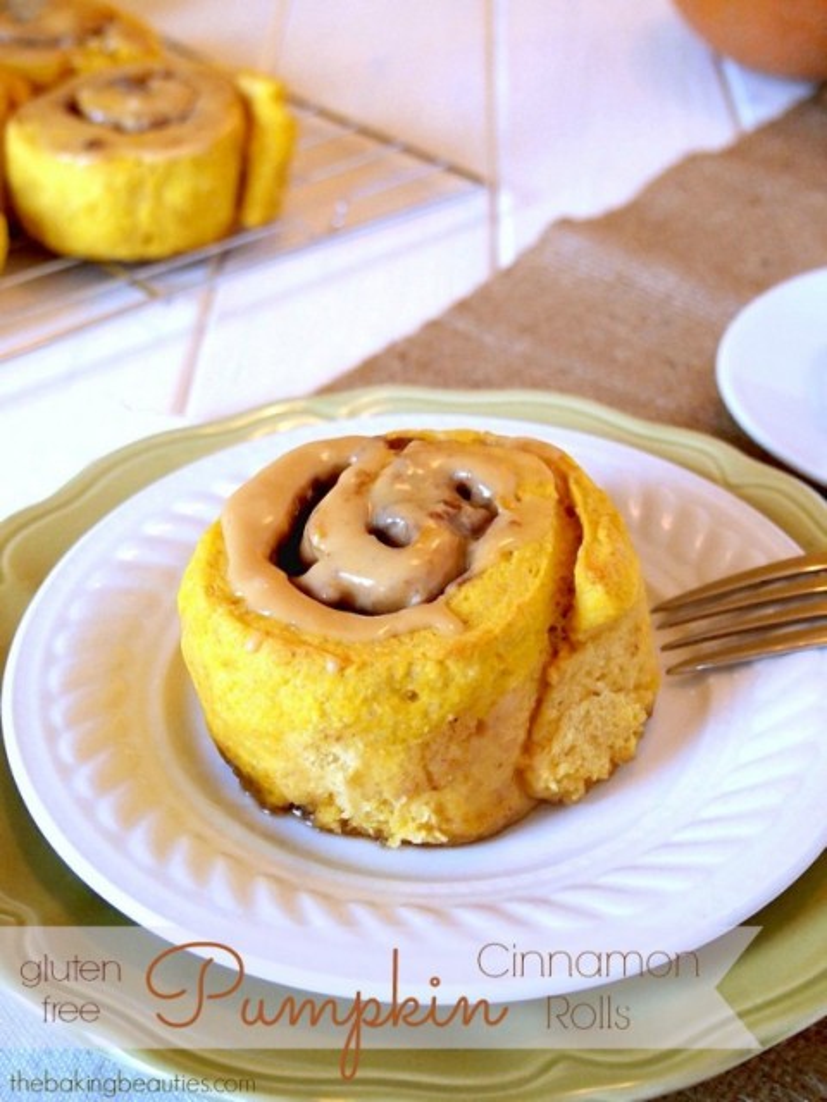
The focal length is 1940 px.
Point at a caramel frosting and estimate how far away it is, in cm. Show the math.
Position in the image: (379, 531)
Edge pixels: (228, 565), (552, 489)
Span in the image = sqrt((552 - 228)^2 + (565 - 489)^2) = 333 px
True span: about 6.0 cm
Depth = focal length * true span / span in the image = 1940 * 6.0 / 333 = 35.0 cm
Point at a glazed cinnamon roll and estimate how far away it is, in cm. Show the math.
Position in the image: (421, 634)
Edge pixels: (183, 627), (652, 644)
Span in the image = sqrt((652 - 183)^2 + (644 - 627)^2) = 469 px
True span: about 8.2 cm
Depth = focal length * true span / span in the image = 1940 * 8.2 / 469 = 33.9 cm
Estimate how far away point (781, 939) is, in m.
0.314
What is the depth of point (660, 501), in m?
0.399
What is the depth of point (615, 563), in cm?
34.9
